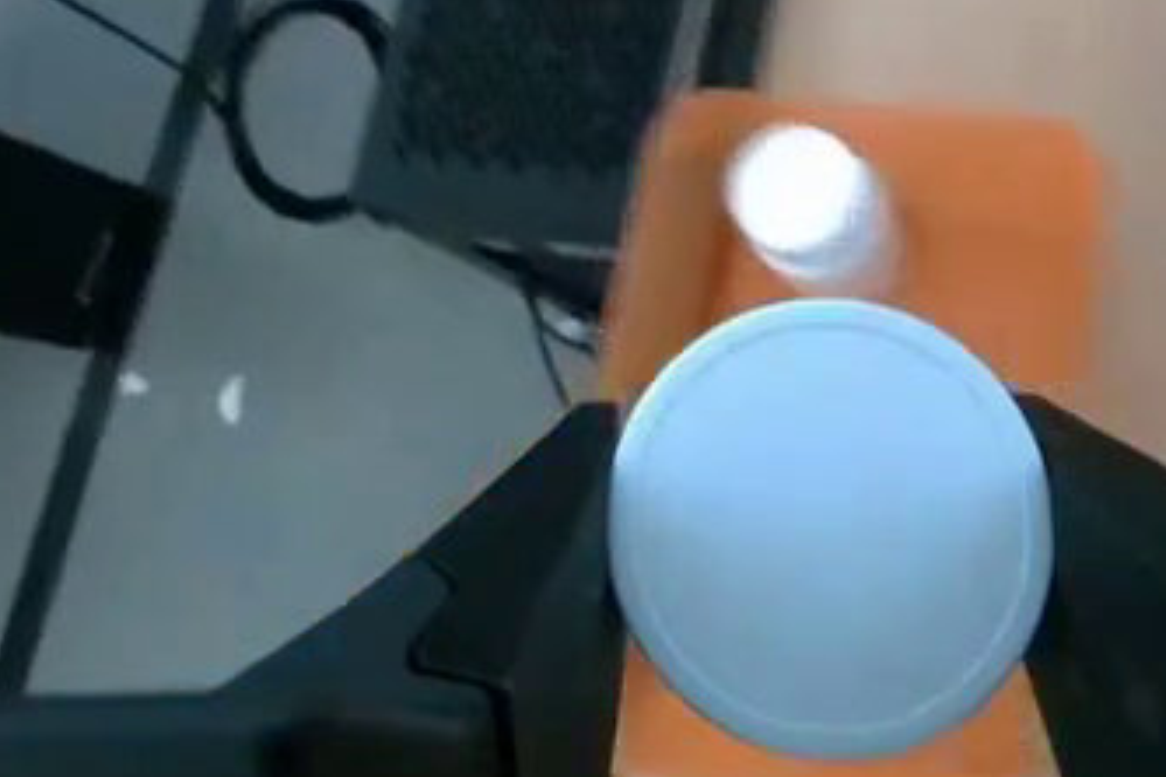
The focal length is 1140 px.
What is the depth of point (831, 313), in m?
0.094
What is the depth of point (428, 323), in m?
1.366
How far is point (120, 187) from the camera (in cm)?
150.1
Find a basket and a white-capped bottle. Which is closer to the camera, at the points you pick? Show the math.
Basket: at (999, 246), depth: about 35.2 cm
White-capped bottle: at (828, 523), depth: about 8.9 cm
Compare the depths: 8.9 < 35.2
Closer to the camera: white-capped bottle
